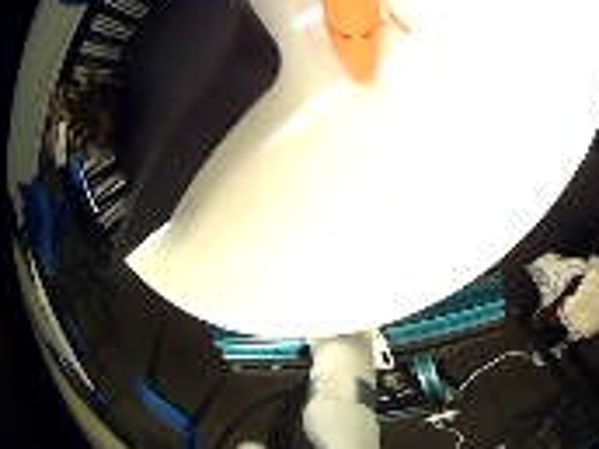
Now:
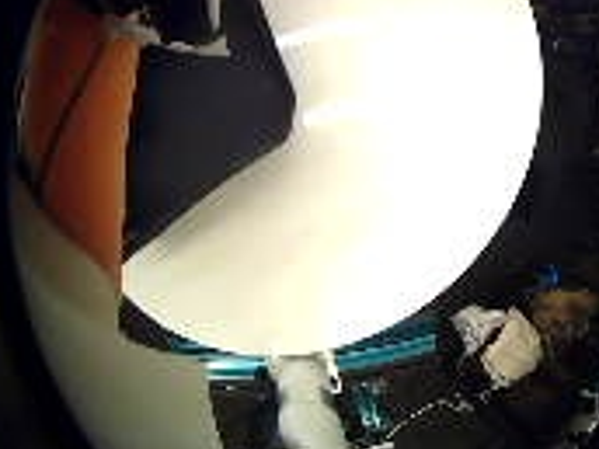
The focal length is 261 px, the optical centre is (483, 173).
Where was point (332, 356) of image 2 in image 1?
[382, 334]
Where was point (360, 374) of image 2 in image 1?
[417, 346]
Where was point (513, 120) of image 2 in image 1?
[588, 15]
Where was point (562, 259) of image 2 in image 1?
out of view
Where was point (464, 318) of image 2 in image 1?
[541, 267]
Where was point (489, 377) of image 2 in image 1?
[565, 329]
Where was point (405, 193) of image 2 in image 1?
[446, 125]
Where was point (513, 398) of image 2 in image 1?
[591, 350]
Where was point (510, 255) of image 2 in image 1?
[591, 197]
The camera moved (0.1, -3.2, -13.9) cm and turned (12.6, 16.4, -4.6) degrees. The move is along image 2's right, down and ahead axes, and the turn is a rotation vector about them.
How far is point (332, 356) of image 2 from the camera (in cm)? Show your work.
In image 1: (382, 334)
Lens distortion: too large to triangulate
Depth by eye ~ 39.1 cm
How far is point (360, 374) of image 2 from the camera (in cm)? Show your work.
In image 1: (417, 346)
Lens distortion: too large to triangulate
Depth by eye ~ 44.0 cm
